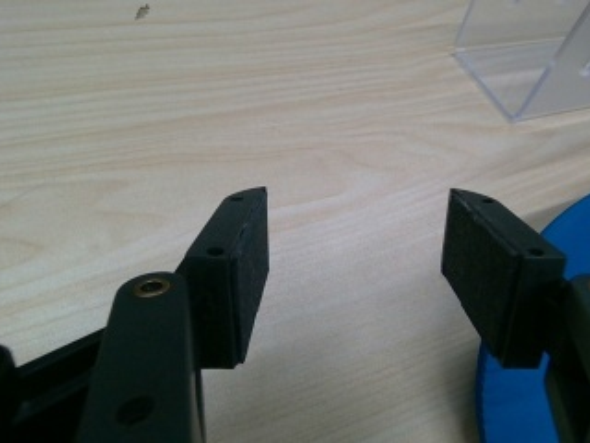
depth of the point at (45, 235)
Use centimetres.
15.1 centimetres.
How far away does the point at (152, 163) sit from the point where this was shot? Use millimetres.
172 millimetres.
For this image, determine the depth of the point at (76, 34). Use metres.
0.216 metres.
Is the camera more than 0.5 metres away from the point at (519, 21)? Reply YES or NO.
NO.
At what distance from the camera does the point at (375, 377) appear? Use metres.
0.129 metres.
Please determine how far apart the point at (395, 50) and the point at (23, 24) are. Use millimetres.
198 millimetres.
